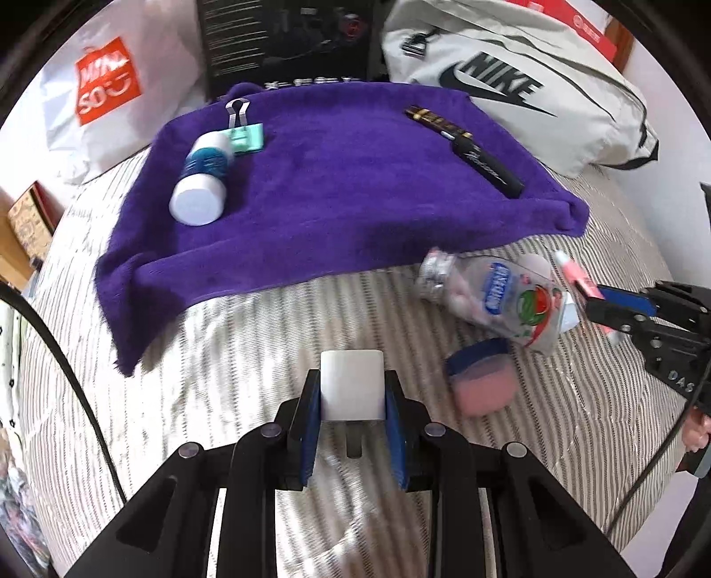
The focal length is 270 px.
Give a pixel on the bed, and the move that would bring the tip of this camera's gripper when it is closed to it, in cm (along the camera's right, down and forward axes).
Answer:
(221, 356), offset (-7.1, -0.9, 0.5)

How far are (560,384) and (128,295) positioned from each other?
0.845 feet

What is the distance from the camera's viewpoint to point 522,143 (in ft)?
0.799

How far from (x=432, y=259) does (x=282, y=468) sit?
11.5 centimetres

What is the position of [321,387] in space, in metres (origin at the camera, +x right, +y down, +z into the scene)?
(-0.012, 0.031, 0.103)

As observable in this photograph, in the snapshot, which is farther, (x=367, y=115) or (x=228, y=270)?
(x=367, y=115)

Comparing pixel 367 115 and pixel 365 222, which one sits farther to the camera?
pixel 367 115

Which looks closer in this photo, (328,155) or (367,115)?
(328,155)

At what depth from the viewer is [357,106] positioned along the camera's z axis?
0.234 meters

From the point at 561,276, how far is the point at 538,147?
0.191 m

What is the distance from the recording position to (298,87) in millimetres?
209

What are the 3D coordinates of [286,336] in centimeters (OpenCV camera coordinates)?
(-3.5, 1.5, 14.2)

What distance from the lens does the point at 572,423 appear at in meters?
0.123

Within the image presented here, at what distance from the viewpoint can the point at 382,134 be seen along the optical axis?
0.221 meters

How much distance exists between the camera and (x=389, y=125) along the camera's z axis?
0.757 ft

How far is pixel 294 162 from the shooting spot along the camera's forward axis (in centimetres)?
19.5

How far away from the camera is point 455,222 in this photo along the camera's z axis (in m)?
0.141

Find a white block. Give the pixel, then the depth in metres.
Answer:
(353, 384), 0.101 metres

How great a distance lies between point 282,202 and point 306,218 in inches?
0.97
